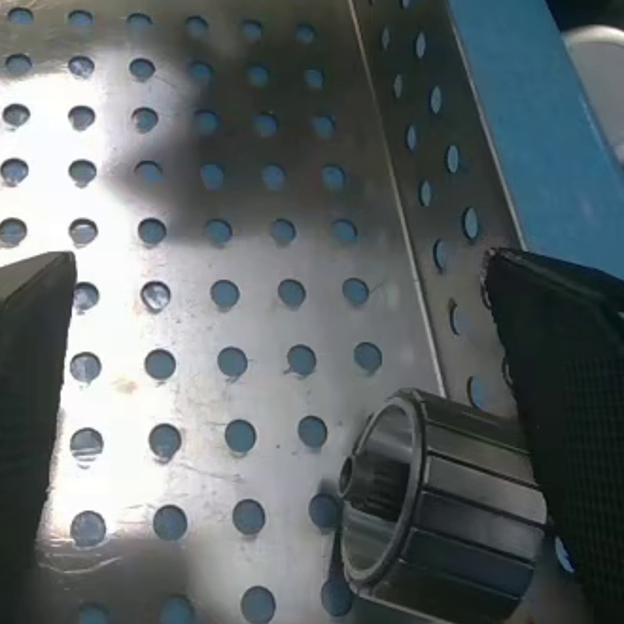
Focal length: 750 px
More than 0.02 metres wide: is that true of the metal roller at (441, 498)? yep
